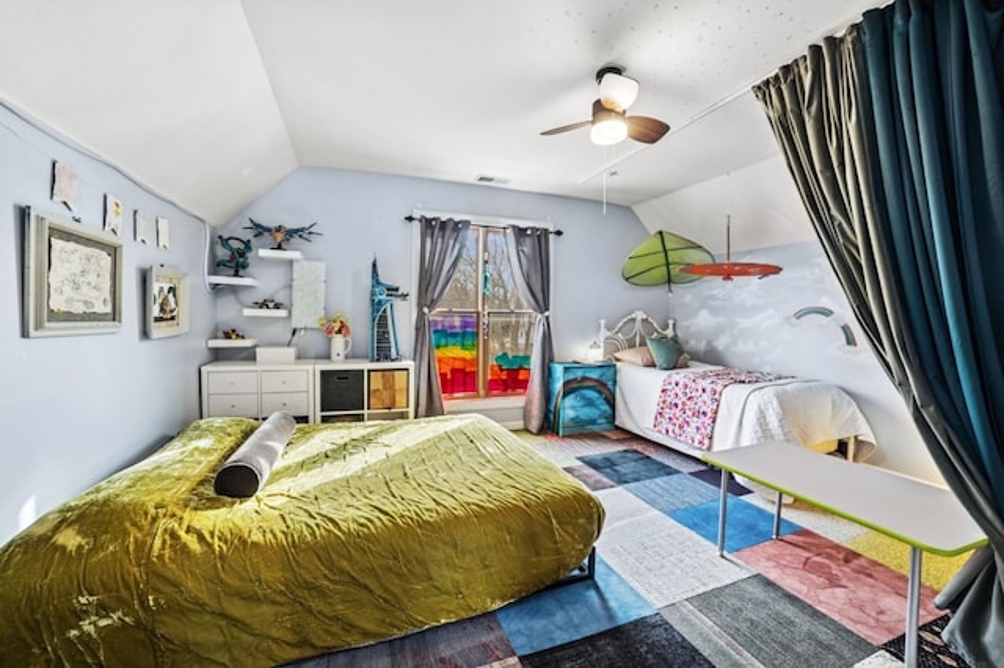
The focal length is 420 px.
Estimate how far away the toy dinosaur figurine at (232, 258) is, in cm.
355.9
